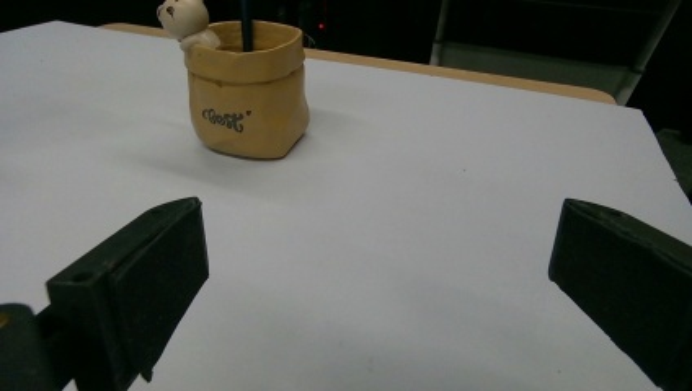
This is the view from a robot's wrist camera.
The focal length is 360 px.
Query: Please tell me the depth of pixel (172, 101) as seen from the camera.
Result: The depth is 13.1 inches.
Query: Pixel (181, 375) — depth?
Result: It's roughly 5.4 inches from the lens.
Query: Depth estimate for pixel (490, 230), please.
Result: Roughly 7.8 inches.
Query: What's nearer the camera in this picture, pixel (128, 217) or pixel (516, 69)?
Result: Pixel (128, 217) is closer to the camera.
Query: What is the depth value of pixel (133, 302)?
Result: It's roughly 2.4 inches from the lens.
